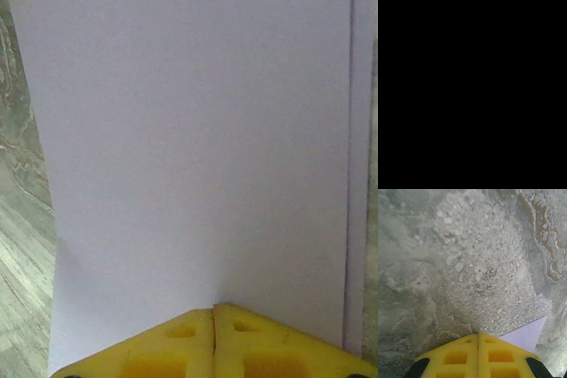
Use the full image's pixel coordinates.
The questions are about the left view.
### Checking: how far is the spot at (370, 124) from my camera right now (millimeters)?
It's roughly 55 mm from the lens.

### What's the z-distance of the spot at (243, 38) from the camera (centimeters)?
It's 6.5 cm away.

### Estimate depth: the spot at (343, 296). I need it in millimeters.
Its depth is about 69 mm.

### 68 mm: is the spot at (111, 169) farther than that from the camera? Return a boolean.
true

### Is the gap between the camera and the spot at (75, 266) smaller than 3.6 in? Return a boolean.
false

